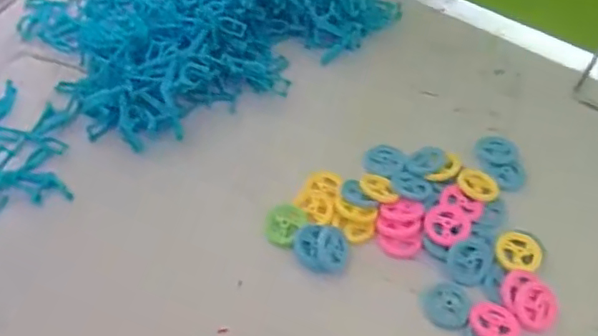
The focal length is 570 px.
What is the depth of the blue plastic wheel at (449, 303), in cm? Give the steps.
Endpoints: (422, 305), (471, 305)
True size ≈ 3.1 cm
Size in the image = 471 − 422 = 49 px
Distance = focal length × true size ÷ size in the image = 570 × 3.1 ÷ 49 = 36.1 cm
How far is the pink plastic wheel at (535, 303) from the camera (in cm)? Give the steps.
Endpoints: (535, 280), (535, 331)
True size ≈ 3.2 cm
Size in the image = 331 − 280 = 51 px
Distance = focal length × true size ÷ size in the image = 570 × 3.2 ÷ 51 = 35.8 cm
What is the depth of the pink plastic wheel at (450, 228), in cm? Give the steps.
Endpoints: (423, 225), (472, 225)
True size ≈ 3.3 cm
Size in the image = 472 − 423 = 49 px
Distance = focal length × true size ÷ size in the image = 570 × 3.3 ÷ 49 = 38.4 cm
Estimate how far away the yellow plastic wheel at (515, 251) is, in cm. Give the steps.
Endpoints: (494, 251), (543, 251)
True size ≈ 3.3 cm
Size in the image = 543 − 494 = 49 px
Distance = focal length × true size ÷ size in the image = 570 × 3.3 ÷ 49 = 38.4 cm
